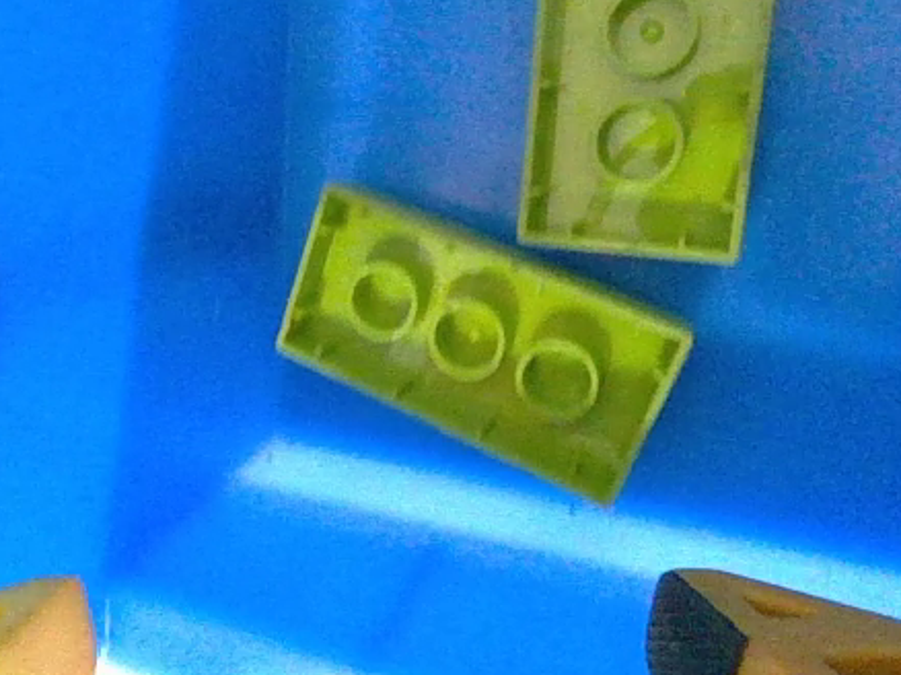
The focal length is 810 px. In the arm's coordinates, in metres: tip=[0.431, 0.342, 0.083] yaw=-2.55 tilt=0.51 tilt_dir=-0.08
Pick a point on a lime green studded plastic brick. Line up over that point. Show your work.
Lime green studded plastic brick: at (539, 367)
Going straight down, the gripper lands at: (503, 458)
Offset right in the image: about 0.008 m
Offset up in the image: about 0.020 m
Image right, in the arm's axes = (cos(yaw), sin(yaw)) = (cos(-2.55), sin(-2.55)) = (-0.830, -0.558)
Image up, in the arm's axes = (-sin(yaw), cos(yaw)) = (0.558, -0.830)
Move = offset right * image right + offset up * image up = 0.008 * (-0.830, -0.558) + 0.020 * (0.558, -0.830) = (0.005, -0.021) m
Goal = tip + move = (0.431, 0.342) + (0.005, -0.021) = (0.436, 0.321) m
Length of the move = sqrt(0.005^2 + (-0.021)^2) = 0.022 m
Lined up to begin with (within 0.02 m)? 0.022 >= 0.02, so no
